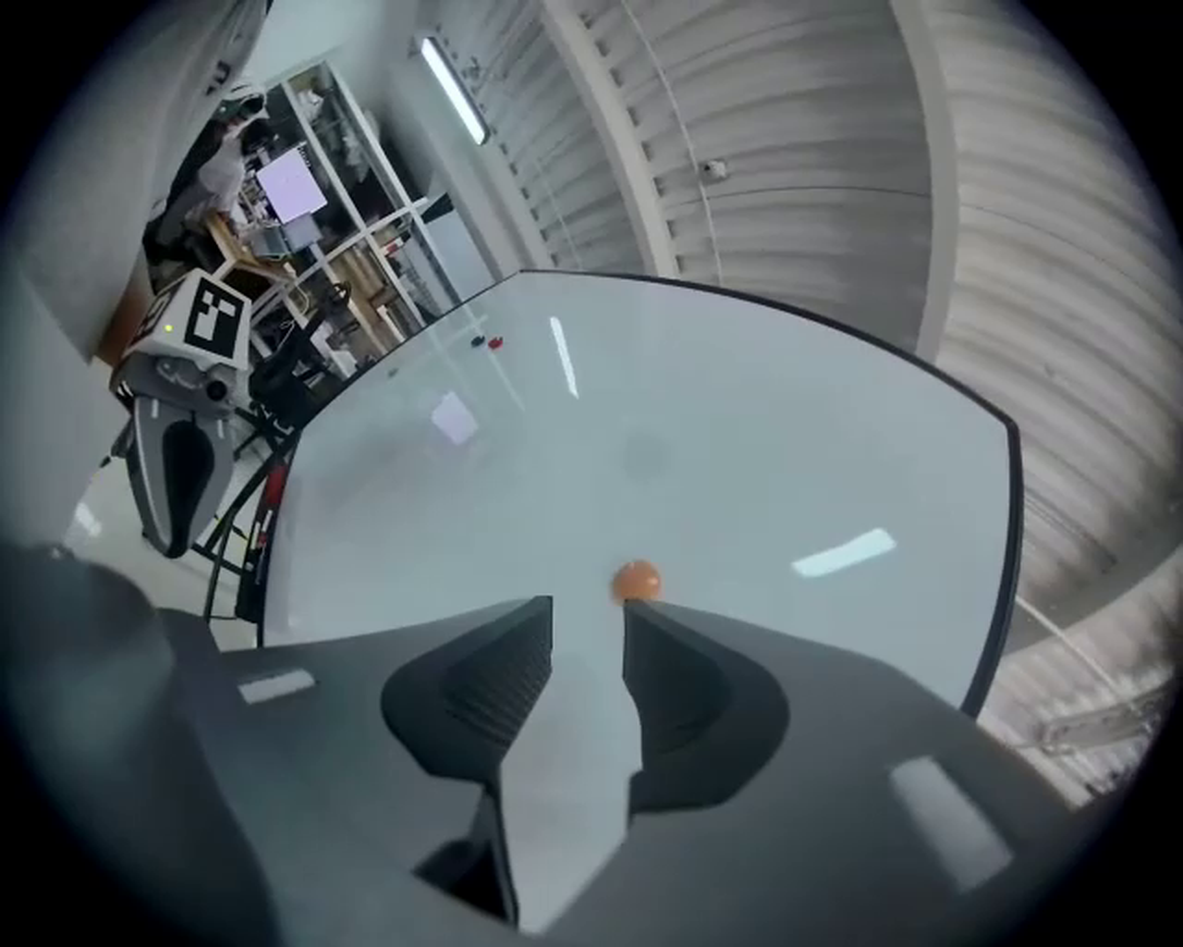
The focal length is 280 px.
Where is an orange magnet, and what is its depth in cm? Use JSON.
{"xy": [638, 581], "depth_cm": 18.8}
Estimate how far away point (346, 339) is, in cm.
187.2
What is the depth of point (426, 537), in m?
0.262
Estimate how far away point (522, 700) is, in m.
0.081
